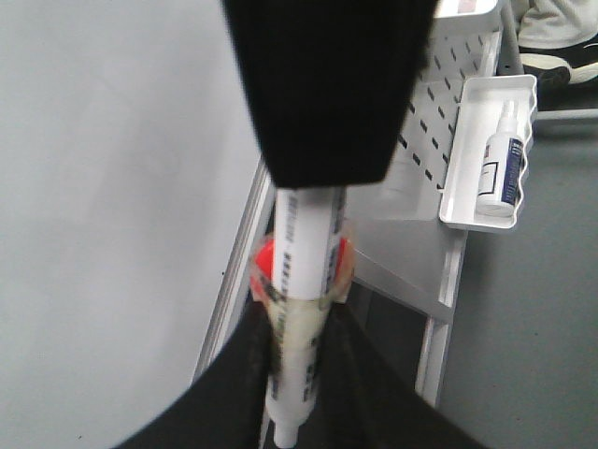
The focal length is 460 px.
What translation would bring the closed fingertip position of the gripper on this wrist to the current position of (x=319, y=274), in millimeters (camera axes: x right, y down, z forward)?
(5, -18, -13)

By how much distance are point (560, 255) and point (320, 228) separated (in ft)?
3.164

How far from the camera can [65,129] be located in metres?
0.177

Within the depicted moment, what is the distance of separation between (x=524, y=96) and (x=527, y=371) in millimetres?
566

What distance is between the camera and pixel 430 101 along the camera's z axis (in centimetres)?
50.9

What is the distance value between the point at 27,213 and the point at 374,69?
0.504 feet

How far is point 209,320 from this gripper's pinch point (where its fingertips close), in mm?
139

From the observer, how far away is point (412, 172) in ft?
1.570

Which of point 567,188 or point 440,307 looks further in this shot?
point 567,188

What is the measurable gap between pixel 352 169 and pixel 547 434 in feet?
3.154

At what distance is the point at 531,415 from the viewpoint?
85.0 cm

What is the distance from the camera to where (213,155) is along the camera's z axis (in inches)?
9.39

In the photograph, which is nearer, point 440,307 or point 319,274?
point 319,274

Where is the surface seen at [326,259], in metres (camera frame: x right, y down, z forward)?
(0.006, 0.012, 0.102)

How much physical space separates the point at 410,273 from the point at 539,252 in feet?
1.899

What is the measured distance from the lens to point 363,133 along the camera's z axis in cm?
6.6

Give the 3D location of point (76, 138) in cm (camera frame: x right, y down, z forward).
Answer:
(-8.7, -2.6, 18.0)

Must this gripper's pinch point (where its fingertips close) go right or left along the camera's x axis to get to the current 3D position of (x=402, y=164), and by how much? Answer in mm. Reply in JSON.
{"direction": "right", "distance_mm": 101}

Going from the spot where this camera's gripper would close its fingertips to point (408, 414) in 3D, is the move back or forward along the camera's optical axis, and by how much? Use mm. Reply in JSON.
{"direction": "back", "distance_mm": 47}

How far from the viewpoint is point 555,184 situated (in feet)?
3.154

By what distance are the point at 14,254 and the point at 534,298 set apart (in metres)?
0.949

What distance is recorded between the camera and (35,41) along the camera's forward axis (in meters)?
0.166

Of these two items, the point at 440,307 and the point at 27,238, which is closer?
the point at 27,238

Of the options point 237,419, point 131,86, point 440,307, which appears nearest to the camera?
point 237,419

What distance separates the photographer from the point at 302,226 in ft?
0.315

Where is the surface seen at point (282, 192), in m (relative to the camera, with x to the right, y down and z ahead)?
(-0.004, -0.003, 0.094)

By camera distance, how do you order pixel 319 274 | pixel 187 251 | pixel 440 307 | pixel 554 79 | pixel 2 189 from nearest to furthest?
pixel 319 274 → pixel 2 189 → pixel 187 251 → pixel 440 307 → pixel 554 79
